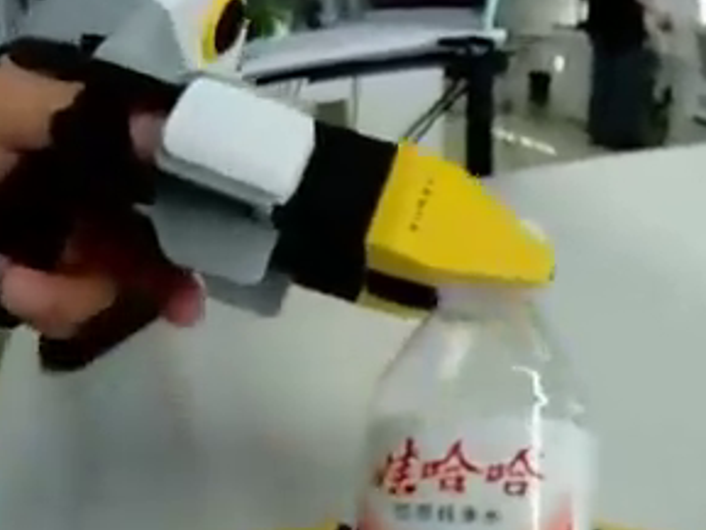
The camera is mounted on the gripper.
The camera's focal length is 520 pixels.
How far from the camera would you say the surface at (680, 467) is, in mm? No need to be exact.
173 millimeters
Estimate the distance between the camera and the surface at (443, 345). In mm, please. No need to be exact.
114 millimeters
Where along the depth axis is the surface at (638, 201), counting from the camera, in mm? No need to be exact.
431 millimeters
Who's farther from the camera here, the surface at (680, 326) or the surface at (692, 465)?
The surface at (680, 326)
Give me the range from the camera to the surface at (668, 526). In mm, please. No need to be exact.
151 millimeters
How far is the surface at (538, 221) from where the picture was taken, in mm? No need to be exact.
404 millimeters
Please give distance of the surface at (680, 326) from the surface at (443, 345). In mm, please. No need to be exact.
223 millimeters
